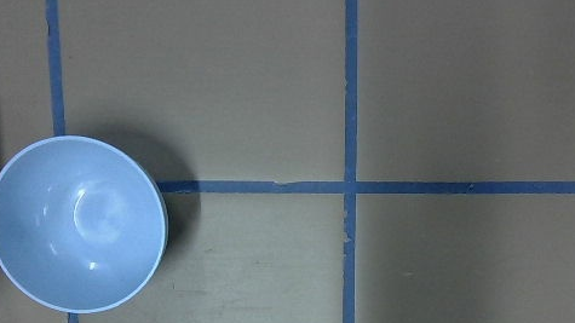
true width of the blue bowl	13.5 centimetres
